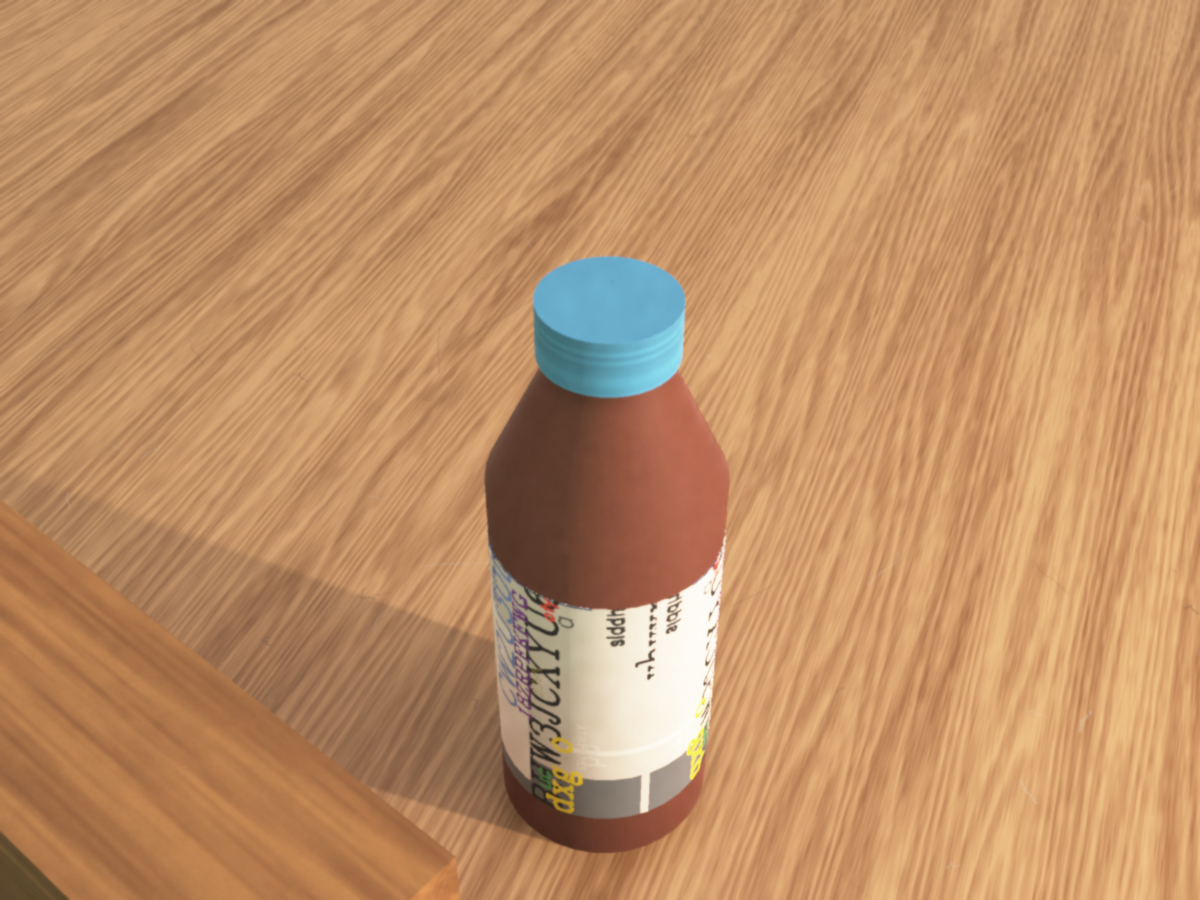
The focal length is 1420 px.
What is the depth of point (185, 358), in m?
0.512
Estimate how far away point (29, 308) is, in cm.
53.5
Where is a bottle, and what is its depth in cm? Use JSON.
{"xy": [606, 563], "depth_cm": 29.0}
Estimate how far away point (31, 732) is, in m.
0.294
